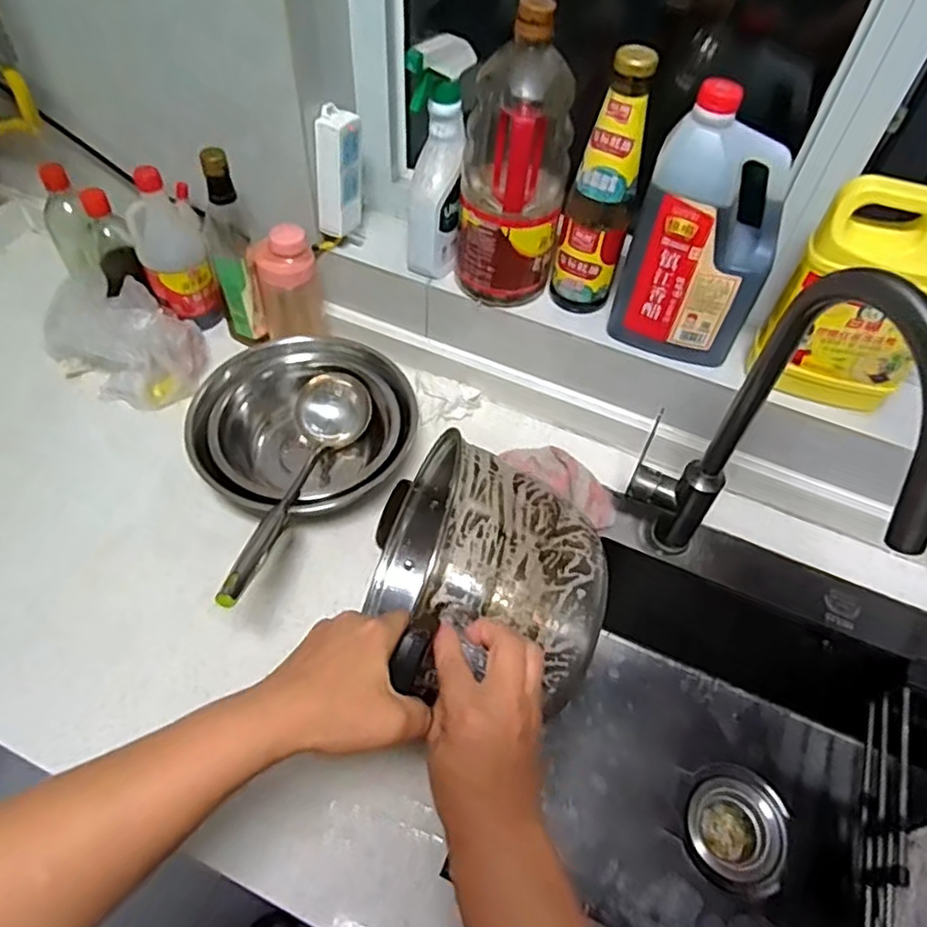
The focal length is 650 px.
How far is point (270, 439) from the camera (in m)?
0.686
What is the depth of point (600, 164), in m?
0.630
